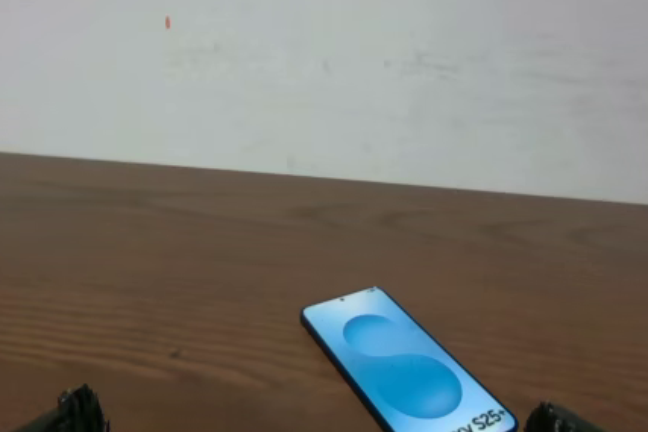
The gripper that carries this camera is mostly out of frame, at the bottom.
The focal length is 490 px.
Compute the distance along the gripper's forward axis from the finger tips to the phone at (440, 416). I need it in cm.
15.5cm.
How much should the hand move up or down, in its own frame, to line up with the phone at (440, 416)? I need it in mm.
Down 146mm.
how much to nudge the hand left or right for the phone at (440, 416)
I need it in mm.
Right 77mm.
